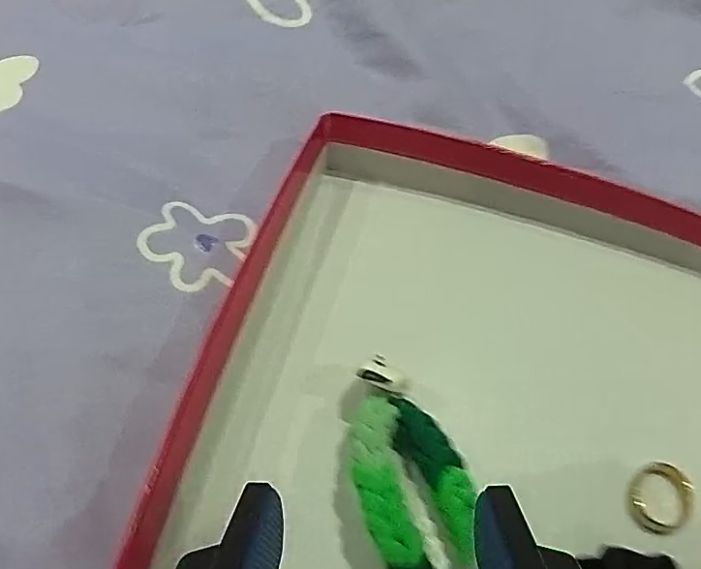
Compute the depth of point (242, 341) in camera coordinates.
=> Around 7.0 inches.
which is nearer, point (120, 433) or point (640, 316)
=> Closer: point (120, 433)
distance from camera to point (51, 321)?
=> Looks like 7.0 inches.
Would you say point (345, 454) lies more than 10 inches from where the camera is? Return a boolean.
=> false
